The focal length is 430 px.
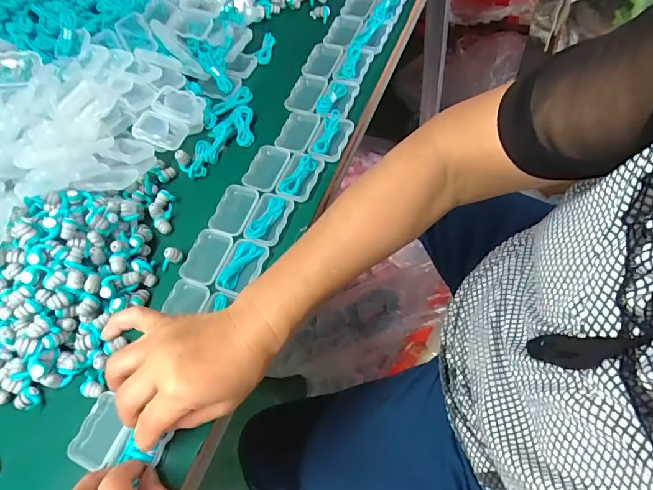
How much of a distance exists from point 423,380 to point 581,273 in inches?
10.52

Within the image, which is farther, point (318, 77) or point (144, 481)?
point (318, 77)

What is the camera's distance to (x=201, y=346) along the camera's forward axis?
30.3cm

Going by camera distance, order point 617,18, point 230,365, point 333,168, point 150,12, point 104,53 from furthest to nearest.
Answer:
point 617,18, point 150,12, point 104,53, point 333,168, point 230,365

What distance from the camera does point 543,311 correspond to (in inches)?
12.53

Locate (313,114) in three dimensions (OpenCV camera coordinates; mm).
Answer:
(-15, -150, 497)

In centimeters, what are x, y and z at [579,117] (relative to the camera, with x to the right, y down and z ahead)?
(14.8, -7.4, 25.1)

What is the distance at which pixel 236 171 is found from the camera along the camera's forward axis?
48.9cm

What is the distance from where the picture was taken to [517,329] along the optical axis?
1.150 ft

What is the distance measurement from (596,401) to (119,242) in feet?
1.31

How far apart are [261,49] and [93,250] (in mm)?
336

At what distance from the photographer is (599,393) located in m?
0.25

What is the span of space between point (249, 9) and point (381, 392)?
53.0 centimetres

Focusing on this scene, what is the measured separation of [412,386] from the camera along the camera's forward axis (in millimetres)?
499

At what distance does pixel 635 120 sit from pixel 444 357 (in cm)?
29.3

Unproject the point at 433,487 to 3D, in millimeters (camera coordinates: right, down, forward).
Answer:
(106, 241, 424)

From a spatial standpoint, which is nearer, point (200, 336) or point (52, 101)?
point (200, 336)

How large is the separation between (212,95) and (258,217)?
8.14 inches

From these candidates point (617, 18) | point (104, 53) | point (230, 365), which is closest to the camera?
point (230, 365)

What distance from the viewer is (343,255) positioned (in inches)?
12.89

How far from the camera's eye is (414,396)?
0.48 metres

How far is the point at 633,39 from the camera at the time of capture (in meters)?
0.23
